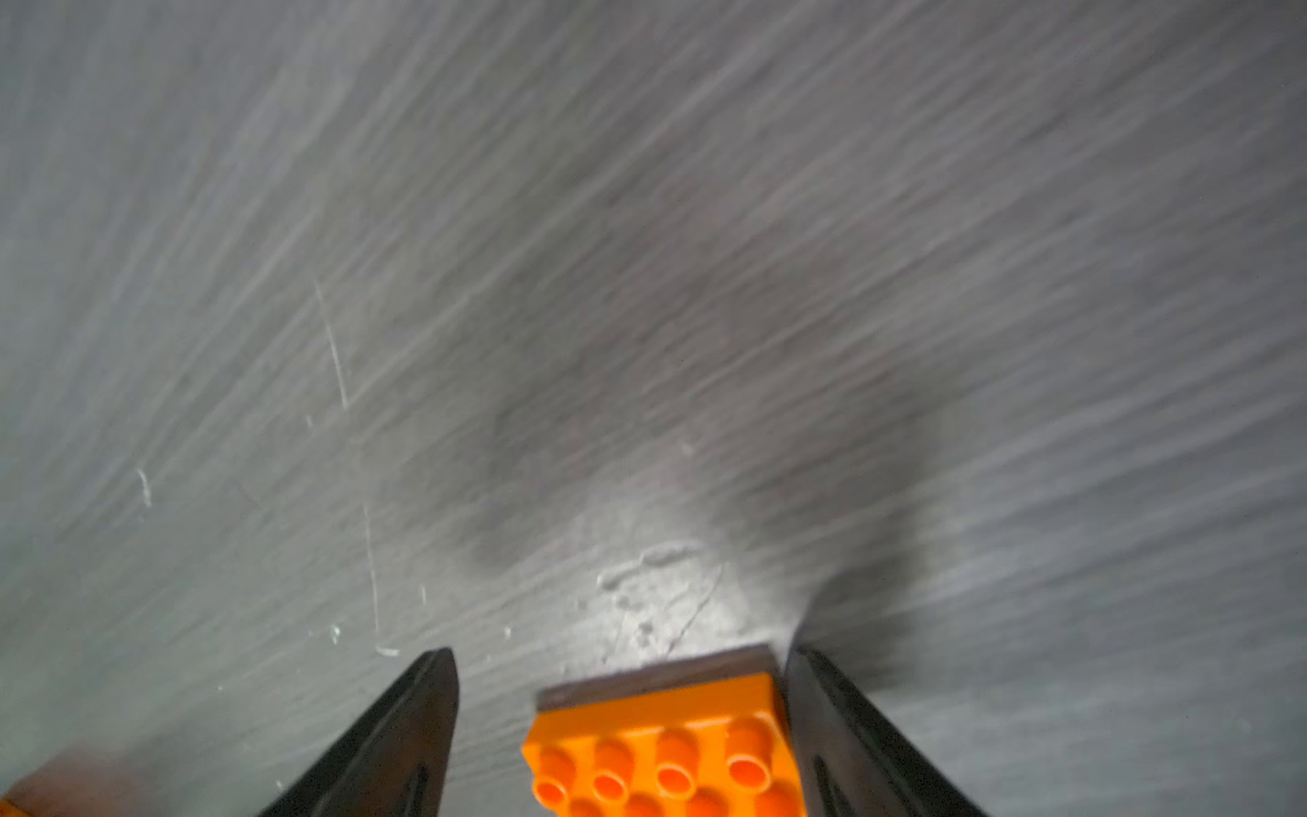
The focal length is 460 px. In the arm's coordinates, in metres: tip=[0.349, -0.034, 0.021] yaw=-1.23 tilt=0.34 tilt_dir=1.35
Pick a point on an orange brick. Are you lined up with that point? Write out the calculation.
Orange brick: pixel (678, 753)
Spot straight below the gripper: (649, 643)
Offset right in the picture: about 0.010 m
Offset up in the picture: about -0.015 m
Picture right, in the arm's axes = (cos(yaw), sin(yaw)) = (cos(-1.23), sin(-1.23)) = (0.334, -0.942)
Picture up, in the arm's axes = (-sin(yaw), cos(yaw)) = (0.942, 0.334)
Move = offset right * picture right + offset up * picture up = 0.010 * (0.334, -0.942) + (-0.015) * (0.942, 0.334) = (-0.011, -0.014) m
Goal = tip + move = (0.349, -0.034) + (-0.011, -0.014) = (0.338, -0.048) m
Length of the move = sqrt((-0.011)^2 + (-0.014)^2) = 0.018 m
Lined up (within 0.02 m)? 0.018 < 0.02, so yes
